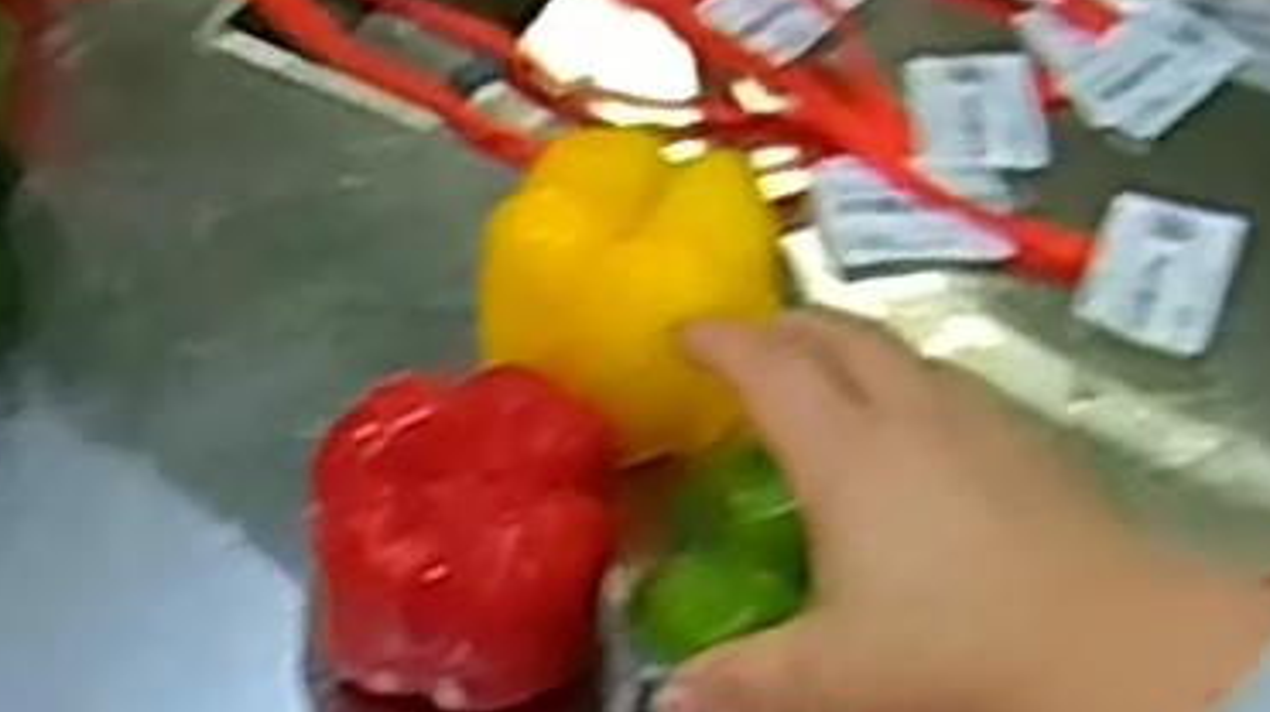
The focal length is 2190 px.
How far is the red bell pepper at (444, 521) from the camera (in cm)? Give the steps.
Opposite edges: (481, 367), (479, 711)
Actual size ≈ 9.9 cm
Size in pixels = sqrt((481 - 479)^2 + (711 - 367)^2) = 344 px
Distance = focal length * actual size / size in pixels = 2190 * 9.9 / 344 = 63.0 cm
